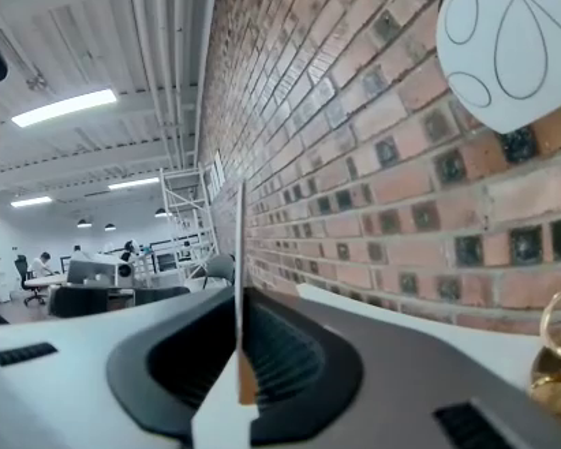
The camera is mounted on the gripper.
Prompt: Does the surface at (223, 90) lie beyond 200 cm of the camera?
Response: no

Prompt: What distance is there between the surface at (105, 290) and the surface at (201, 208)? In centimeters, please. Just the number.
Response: 280

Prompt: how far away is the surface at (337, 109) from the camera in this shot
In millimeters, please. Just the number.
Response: 400

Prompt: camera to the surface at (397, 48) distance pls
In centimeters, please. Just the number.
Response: 24

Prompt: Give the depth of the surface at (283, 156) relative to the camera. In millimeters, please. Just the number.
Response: 662

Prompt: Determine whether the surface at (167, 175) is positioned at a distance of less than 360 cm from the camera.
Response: yes

